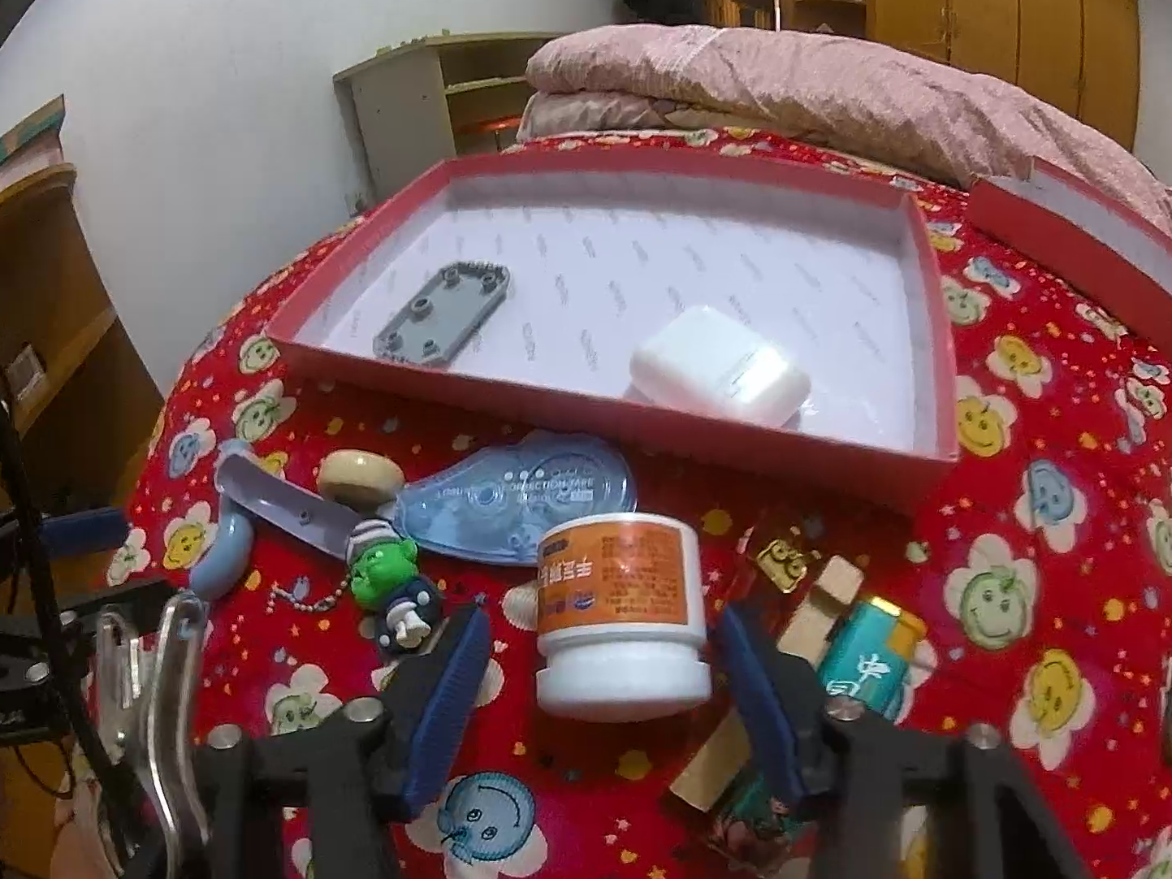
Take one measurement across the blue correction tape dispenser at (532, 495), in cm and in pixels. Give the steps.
Actual size: about 6.9 cm
Opposite edges: (424, 547), (619, 454)
Apparent size = sqrt((619 - 424)^2 + (547 - 454)^2) = 216 px
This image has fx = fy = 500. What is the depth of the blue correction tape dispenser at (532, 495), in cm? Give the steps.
Distance = focal length * actual size / apparent size = 500 * 6.9 / 216 = 16.0 cm
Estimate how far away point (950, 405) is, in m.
0.126
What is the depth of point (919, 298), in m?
0.171
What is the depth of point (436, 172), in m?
0.263
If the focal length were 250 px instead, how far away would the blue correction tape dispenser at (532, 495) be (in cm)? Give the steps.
Distance = focal length * actual size / apparent size = 250 * 6.9 / 216 = 8.0 cm
